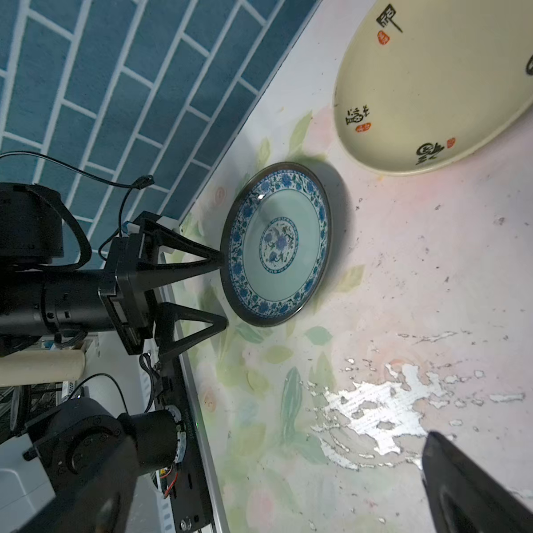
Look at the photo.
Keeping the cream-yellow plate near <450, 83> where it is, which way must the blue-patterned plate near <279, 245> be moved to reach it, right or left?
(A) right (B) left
A
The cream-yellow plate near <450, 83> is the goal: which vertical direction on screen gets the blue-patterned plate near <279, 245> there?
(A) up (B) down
A
